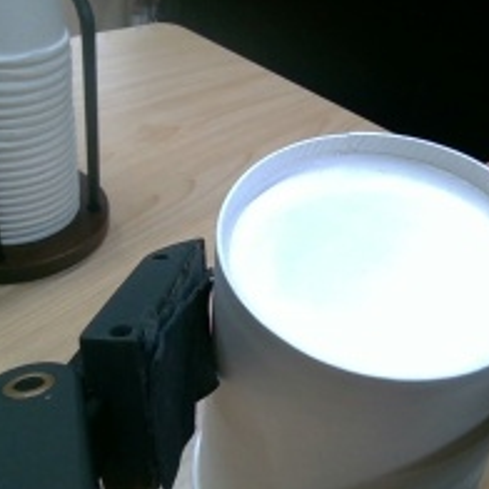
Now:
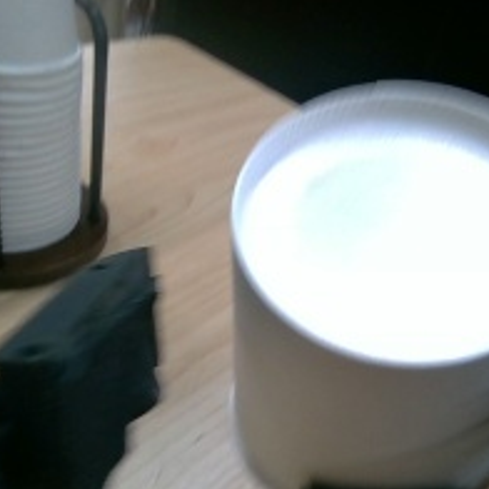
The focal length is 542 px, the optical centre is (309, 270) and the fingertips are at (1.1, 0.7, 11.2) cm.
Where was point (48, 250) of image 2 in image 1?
[48, 241]
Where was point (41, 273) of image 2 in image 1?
[41, 265]
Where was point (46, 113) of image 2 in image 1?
[34, 102]
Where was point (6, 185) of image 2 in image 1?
out of view
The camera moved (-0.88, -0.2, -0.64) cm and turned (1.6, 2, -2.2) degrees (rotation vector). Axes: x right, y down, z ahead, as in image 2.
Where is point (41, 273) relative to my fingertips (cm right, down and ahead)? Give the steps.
In image 1: (41, 265)
Lens distortion: small
With the camera's turn undone = (41, 265) rotated by (-1.6, -2, 2.2) degrees = (17, 269)
Disparity in x = 17 - 41 = -24 px
Pixels from centre = 17 - 309 = -292 px
Depth = (focal length * move right - pixels from centre * move ahead) / disparity = (542 * (-0.88) - (-292) * (-0.64)) / (-24) = (-476.96 - 186.88) / (-24) = -663.84 / (-24) = 27.7 cm
Right of the camera = (x - centre x) * depth / focal length = (41 - 309) * 27.7 / 542 = -13.7 cm
Down from the camera = (y - centre y) * depth / focal length = (273 - 270) * 27.7 / 542 = 0.2 cm
Offset = (right, down, depth) - fingertips = (-13.7, 0.2, 27.7) - (1.1, 0.7, 11.2) = (-14.8, -0.5, 16.5) cm
Would the fingertips close on that exact spot? no
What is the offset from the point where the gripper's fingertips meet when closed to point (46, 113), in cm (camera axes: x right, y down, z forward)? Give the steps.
In image 1: (34, 102)
Lens distortion: small
With the camera's turn undone = (34, 102) rotated by (-1.6, -2, 2.2) degrees = (19, 105)
Disparity in x = 19 - 46 = -27 px
Pixels from centre = 19 - 309 = -290 px
Depth = (focal length * move right - pixels from centre * move ahead) / disparity = (542 * (-0.88) - (-290) * (-0.64)) / (-27) = (-476.96 - 185.6) / (-27) = -662.56 / (-27) = 24.5 cm
Right of the camera = (x - centre x) * depth / focal length = (46 - 309) * 24.5 / 542 = -11.9 cm
Down from the camera = (y - centre y) * depth / focal length = (113 - 270) * 24.5 / 542 = -7.1 cm
Offset = (right, down, depth) - fingertips = (-11.9, -7.1, 24.5) - (1.1, 0.7, 11.2) = (-13.0, -7.8, 13.3) cm
Would the fingertips close on that exact spot? no
